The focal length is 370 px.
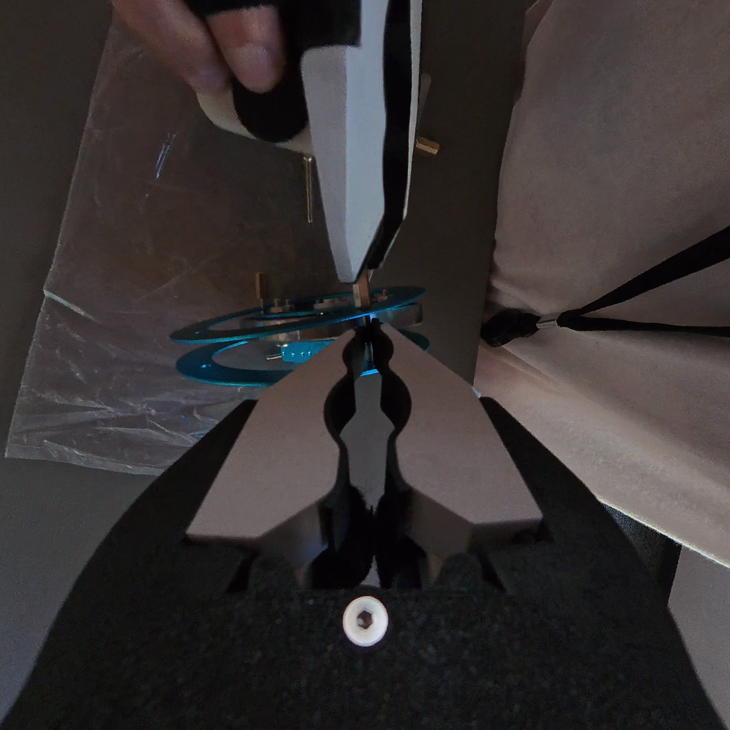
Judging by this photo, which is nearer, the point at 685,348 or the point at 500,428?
the point at 500,428

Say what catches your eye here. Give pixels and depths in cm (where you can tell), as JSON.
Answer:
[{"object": "brass standoff", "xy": [361, 291], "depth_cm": 14.2}, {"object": "clear plastic sheet", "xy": [132, 303]}]

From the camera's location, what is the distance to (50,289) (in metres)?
0.215

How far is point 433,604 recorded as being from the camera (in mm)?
52

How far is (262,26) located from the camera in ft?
0.293

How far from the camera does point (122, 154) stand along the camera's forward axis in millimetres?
210

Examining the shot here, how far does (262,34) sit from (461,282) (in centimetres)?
19.5

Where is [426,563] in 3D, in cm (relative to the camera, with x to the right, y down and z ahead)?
(4.7, 14.6, 27.5)

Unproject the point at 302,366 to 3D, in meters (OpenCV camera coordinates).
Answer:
(-0.018, 0.000, 0.108)

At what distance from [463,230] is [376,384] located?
123 mm

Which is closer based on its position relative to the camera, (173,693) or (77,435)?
(173,693)

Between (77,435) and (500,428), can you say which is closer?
(500,428)

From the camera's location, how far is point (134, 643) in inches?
2.01

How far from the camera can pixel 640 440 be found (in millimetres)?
217

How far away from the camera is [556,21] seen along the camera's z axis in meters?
0.207

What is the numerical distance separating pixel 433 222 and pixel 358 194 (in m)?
0.155

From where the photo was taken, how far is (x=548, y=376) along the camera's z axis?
0.257m

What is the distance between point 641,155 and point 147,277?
270 millimetres
